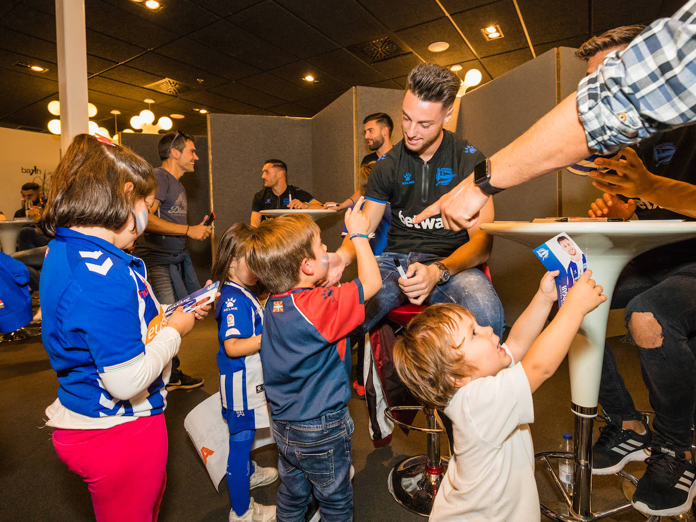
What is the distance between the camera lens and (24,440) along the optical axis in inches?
87.3

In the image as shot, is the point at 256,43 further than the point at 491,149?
Yes

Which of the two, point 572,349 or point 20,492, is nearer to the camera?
point 572,349

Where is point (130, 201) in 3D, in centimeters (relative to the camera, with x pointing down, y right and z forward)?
(-15, -56, 107)

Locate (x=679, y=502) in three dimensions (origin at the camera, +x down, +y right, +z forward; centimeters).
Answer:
(67, 92, 116)

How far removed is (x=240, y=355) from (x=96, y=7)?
431 cm

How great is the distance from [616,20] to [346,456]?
5.03 m

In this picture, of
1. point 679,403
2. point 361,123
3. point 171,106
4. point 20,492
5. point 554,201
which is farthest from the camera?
point 171,106

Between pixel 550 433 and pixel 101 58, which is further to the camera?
pixel 101 58

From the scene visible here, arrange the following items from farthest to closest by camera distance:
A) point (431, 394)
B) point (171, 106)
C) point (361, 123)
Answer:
point (171, 106) > point (361, 123) > point (431, 394)

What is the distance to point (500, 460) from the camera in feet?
3.15

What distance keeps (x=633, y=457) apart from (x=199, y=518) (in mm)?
1563

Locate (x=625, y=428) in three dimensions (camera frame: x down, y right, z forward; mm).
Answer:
(595, 984, 1491)

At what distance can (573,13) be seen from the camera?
13.5ft

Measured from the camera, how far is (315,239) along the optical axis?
1.25m

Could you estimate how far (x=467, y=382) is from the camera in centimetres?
99

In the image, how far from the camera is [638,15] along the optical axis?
4134 millimetres

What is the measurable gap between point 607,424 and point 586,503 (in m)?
0.38

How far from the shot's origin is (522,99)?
3.13 meters

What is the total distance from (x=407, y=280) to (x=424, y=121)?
0.77 meters

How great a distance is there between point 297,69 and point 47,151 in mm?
6417

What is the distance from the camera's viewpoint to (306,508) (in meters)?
1.33

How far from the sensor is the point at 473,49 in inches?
200
